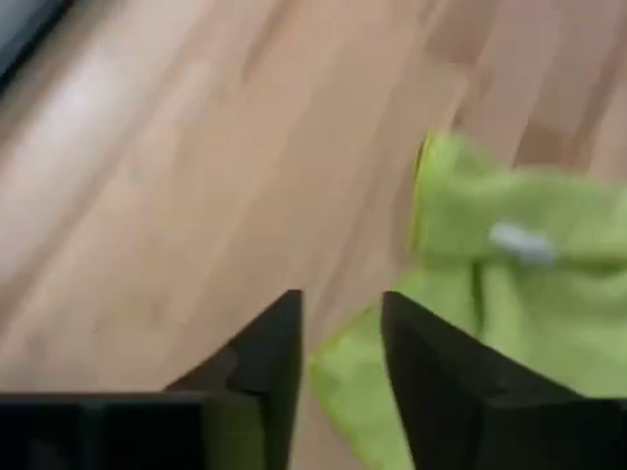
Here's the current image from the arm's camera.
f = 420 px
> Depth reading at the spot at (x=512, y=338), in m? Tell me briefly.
The spot at (x=512, y=338) sits about 0.234 m away.
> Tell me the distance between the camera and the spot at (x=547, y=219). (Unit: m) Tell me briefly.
0.252 m or so.
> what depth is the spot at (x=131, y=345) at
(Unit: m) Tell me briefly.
Maybe 0.237 m.
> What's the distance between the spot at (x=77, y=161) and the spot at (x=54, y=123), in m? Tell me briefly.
0.034 m or so.
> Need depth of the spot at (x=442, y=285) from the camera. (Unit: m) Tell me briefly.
It's 0.243 m away.
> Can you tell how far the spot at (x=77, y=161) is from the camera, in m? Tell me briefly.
Estimated at 0.270 m.
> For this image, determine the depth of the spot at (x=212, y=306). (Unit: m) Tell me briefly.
Close to 0.242 m.
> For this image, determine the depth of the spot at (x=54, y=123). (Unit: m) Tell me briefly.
Estimated at 0.278 m.
